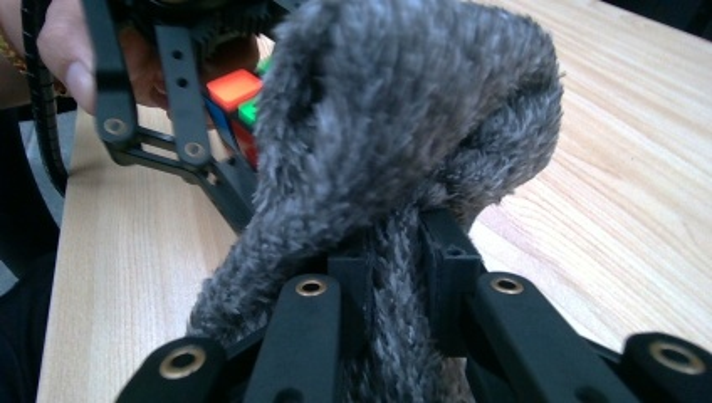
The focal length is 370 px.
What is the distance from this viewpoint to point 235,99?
12.5 centimetres

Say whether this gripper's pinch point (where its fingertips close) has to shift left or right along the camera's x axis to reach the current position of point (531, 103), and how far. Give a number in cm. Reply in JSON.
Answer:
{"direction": "right", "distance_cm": 3.4}

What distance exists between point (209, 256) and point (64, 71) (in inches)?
4.76

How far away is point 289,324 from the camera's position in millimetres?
60

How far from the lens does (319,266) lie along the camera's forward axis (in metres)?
0.083

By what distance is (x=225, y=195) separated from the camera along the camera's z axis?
0.121 meters

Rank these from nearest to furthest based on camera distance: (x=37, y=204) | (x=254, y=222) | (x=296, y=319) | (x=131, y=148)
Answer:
1. (x=296, y=319)
2. (x=254, y=222)
3. (x=131, y=148)
4. (x=37, y=204)

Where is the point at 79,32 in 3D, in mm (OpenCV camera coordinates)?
(-93, -57, 122)

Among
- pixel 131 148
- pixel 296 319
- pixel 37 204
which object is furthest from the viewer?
pixel 37 204

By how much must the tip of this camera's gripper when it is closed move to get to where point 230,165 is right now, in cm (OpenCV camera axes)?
(-5.0, -1.8, 0.9)

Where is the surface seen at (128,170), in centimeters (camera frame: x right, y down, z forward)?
(-16.8, -2.3, 26.9)

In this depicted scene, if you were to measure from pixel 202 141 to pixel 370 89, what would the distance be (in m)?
0.069

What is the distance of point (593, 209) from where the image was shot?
23.3 centimetres

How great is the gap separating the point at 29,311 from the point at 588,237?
0.391m

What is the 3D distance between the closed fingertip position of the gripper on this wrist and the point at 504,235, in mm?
137

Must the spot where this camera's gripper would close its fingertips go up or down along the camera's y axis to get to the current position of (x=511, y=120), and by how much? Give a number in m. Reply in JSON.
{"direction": "up", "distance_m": 0.026}

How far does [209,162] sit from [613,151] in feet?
0.929

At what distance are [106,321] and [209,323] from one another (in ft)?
0.454

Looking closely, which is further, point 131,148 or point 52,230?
point 52,230

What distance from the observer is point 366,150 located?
0.072 metres

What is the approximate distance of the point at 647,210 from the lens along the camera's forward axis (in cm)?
23.1

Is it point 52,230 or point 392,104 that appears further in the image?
point 52,230

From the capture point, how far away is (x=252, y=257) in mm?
83

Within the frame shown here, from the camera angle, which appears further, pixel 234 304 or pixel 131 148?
pixel 131 148

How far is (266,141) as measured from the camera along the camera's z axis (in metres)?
0.077

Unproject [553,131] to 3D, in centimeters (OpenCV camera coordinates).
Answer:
(5.1, -1.8, 9.3)

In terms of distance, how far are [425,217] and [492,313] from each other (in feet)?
0.102
